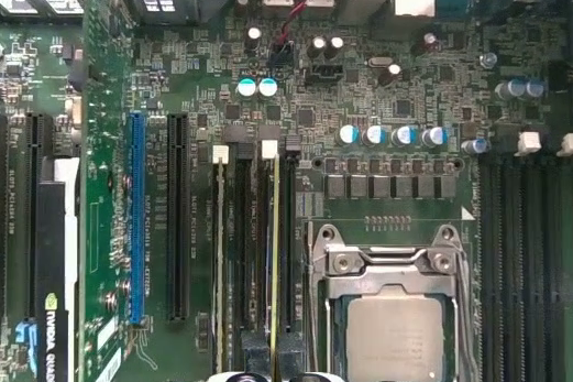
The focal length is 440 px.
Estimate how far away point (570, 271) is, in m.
0.203
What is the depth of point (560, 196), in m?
0.203
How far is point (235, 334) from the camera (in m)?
0.192
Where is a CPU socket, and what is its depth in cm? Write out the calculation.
Pixel: (399, 338)
Edges: (311, 316), (471, 316)
Size in the image = 471 - 311 = 160 px
Actual size ~ 7.3 cm
Distance from the camera = focal length * actual size / size in the image = 440 * 7.3 / 160 = 20.1 cm
